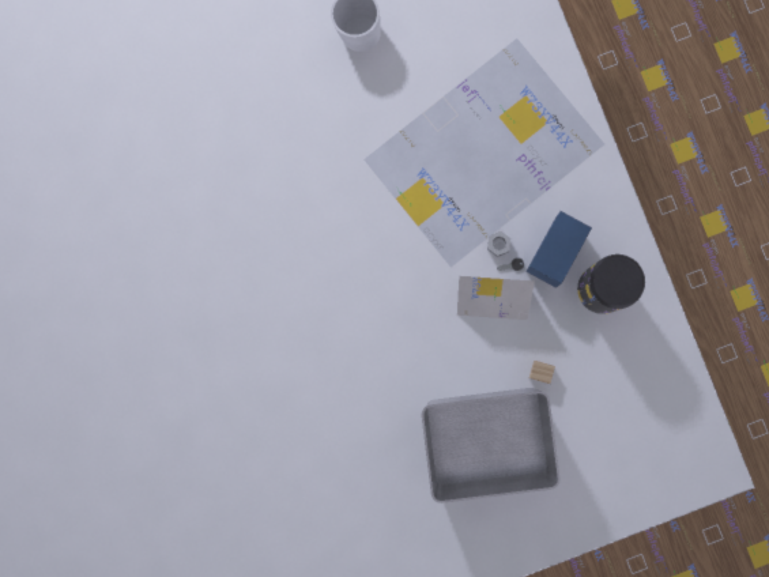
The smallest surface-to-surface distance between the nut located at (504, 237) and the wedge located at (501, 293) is 4.0 cm.
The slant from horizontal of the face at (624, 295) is 1 deg.
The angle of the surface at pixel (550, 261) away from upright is 90 deg.
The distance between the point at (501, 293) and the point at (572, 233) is 13.0 cm.
